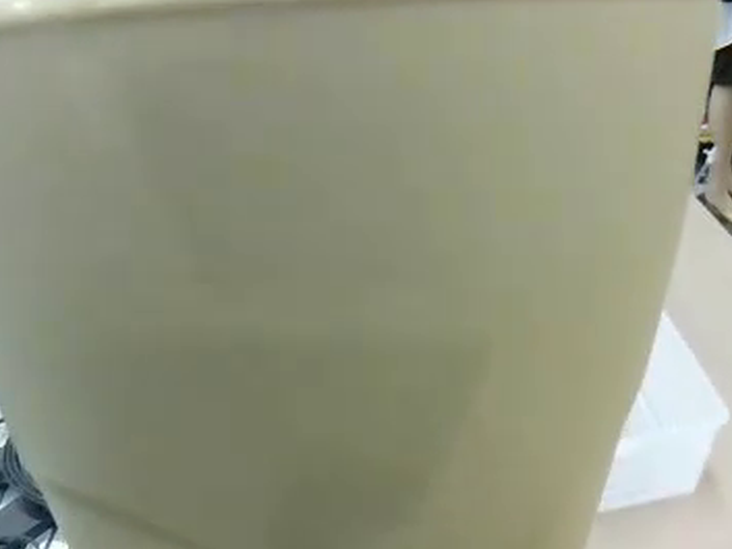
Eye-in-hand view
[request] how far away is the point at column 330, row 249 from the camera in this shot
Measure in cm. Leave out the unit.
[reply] 5.1
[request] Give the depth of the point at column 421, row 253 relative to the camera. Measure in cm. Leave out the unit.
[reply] 5.2
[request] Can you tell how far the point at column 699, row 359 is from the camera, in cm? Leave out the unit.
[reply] 57.6
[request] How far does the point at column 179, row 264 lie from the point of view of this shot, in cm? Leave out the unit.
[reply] 5.2
